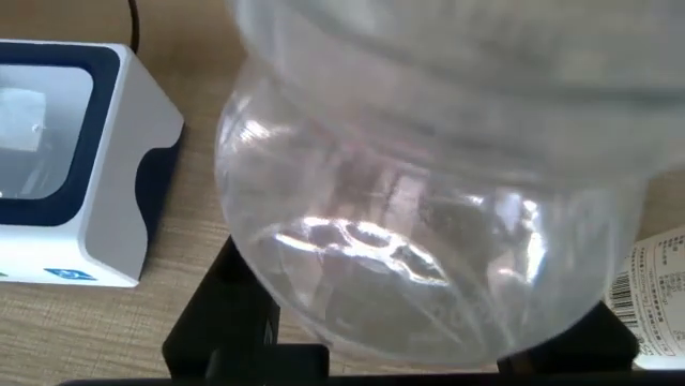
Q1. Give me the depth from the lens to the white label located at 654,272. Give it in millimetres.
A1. approximately 151 mm

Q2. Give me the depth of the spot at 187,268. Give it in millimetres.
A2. approximately 197 mm

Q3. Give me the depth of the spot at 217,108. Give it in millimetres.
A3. approximately 245 mm

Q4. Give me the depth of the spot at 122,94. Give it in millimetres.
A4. approximately 168 mm

